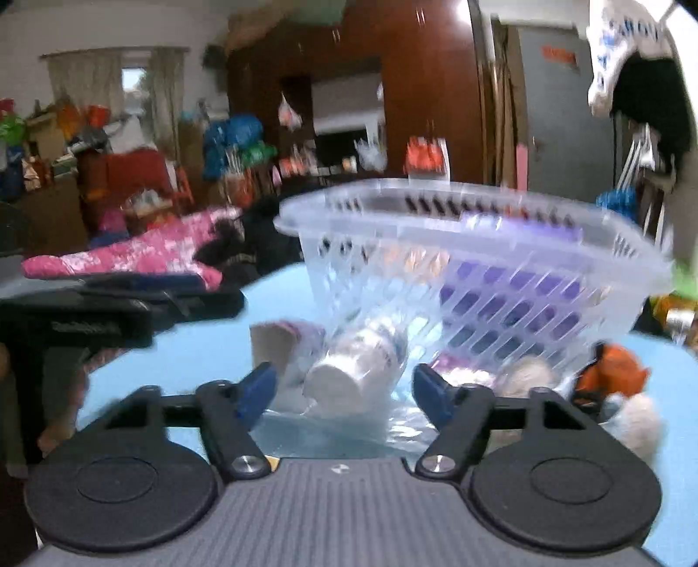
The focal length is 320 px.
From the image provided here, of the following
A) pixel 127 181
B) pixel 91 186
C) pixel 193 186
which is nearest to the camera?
pixel 91 186

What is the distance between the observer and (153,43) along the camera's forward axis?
2307mm

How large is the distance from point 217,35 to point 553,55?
3.653 metres

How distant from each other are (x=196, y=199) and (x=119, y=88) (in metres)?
1.594

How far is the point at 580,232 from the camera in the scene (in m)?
0.244

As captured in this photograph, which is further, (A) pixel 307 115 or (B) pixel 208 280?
(A) pixel 307 115

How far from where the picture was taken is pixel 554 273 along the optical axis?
142mm

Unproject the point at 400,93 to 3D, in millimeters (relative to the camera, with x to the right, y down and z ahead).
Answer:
(411, -1497, 2107)

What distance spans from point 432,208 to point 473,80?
2.139 meters

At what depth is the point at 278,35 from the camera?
2.349 metres

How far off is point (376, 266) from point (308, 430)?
12.2 centimetres

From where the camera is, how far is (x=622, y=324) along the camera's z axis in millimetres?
142

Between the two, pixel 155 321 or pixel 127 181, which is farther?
pixel 127 181

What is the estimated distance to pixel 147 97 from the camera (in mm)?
2524

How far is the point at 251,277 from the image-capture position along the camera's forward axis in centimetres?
104.8

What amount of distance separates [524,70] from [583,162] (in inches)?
32.30

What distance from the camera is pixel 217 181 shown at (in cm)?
292.7

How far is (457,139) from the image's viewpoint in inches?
80.39

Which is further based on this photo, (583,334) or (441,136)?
(441,136)

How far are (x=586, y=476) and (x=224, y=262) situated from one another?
1242 mm

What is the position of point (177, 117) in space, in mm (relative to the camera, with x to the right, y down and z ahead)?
(-1869, -1929, 2880)

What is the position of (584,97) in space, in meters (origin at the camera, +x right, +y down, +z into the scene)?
(1.757, -1.430, 1.589)

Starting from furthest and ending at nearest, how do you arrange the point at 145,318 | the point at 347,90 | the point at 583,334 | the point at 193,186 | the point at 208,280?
the point at 193,186
the point at 347,90
the point at 208,280
the point at 583,334
the point at 145,318
